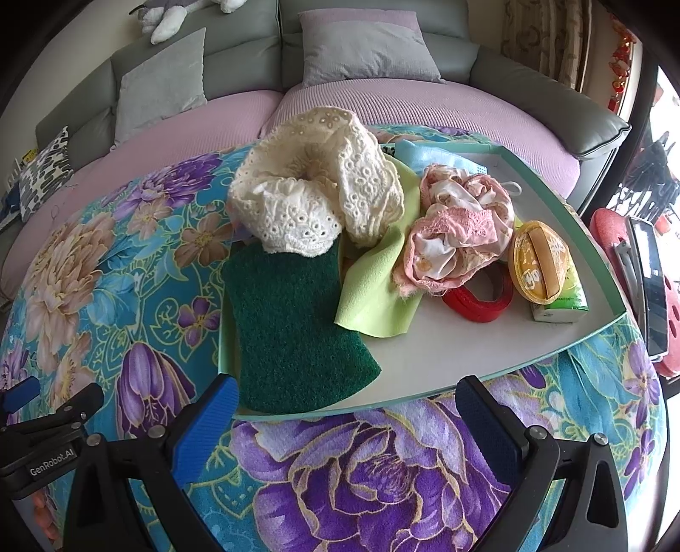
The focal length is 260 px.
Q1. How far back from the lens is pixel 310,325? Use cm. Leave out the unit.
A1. 12.5

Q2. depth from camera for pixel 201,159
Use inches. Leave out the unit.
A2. 12.6

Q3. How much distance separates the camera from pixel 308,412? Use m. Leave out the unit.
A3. 0.114

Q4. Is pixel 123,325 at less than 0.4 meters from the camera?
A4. yep

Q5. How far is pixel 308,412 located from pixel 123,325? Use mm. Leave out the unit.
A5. 199

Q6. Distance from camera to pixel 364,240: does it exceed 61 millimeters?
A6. yep

